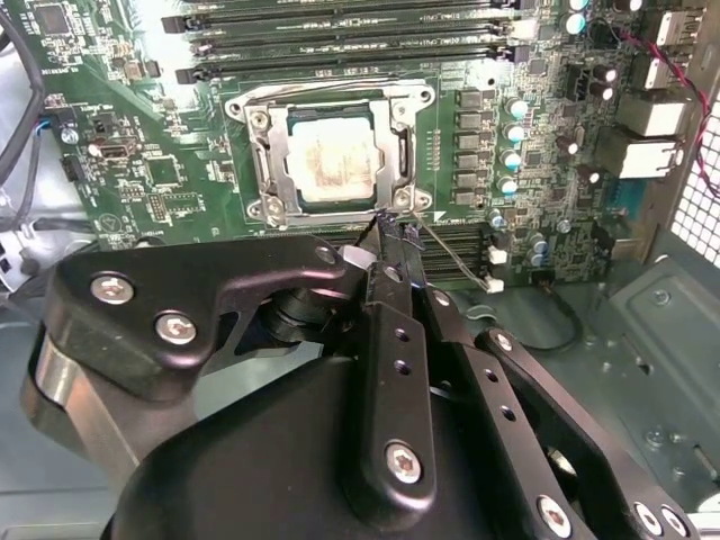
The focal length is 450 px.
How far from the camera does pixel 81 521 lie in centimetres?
16.8

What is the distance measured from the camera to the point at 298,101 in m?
0.215

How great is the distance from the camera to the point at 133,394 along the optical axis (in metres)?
0.067

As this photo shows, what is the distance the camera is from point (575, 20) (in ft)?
0.634

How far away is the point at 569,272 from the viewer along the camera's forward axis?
27.4 cm

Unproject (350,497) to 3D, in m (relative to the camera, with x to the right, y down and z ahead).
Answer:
(-0.001, 0.031, 0.061)

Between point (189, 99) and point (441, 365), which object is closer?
point (441, 365)

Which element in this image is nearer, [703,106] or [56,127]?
[703,106]

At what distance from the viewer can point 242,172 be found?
0.238m

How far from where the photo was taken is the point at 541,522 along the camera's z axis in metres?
0.062

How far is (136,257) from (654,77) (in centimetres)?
22.7

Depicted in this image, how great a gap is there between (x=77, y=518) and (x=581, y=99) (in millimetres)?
281

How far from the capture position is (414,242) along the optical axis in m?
0.155

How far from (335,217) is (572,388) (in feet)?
0.487

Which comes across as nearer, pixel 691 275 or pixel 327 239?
pixel 691 275

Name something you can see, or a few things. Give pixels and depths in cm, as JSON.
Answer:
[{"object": "cpu cover", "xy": [267, 169], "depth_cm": 23.0}]

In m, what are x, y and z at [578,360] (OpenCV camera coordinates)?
(0.113, 0.047, 0.227)

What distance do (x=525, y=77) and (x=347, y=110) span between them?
8.7 centimetres
